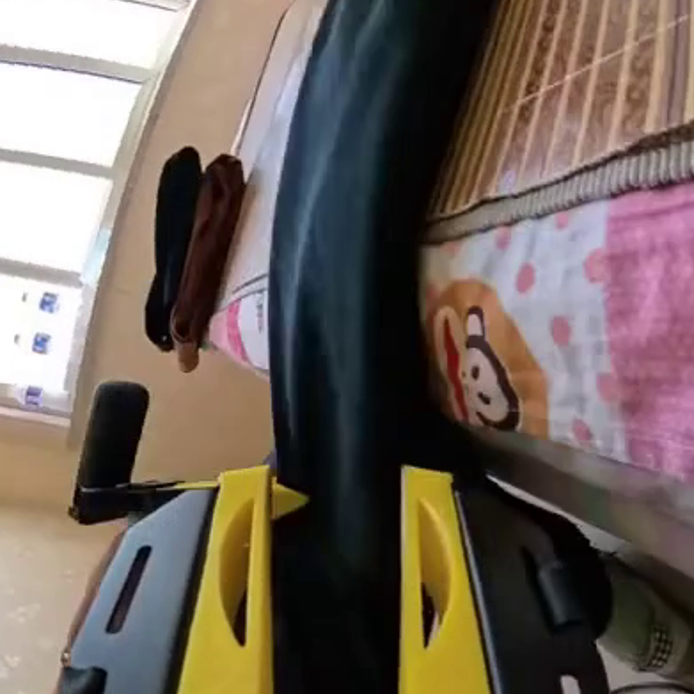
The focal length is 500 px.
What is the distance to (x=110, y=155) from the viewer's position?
6.049ft

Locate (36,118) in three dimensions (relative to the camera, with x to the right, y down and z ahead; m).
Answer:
(-1.204, -1.000, 1.729)

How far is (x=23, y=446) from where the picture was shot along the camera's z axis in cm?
167.8

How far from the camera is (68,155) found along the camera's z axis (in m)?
1.785

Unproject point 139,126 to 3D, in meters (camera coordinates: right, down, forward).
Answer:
(-0.762, -0.876, 1.768)

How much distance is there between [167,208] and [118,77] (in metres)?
1.363

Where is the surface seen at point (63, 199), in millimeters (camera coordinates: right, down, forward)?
(-1096, -642, 1794)

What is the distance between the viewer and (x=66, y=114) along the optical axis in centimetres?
177.0

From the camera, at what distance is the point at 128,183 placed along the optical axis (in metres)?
1.741

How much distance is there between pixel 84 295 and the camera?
177.4 cm

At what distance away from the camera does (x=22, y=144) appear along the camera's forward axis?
171.8 cm

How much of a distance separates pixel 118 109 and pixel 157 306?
139.6 centimetres

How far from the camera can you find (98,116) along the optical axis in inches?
71.41

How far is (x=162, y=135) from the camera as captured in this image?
5.766 feet
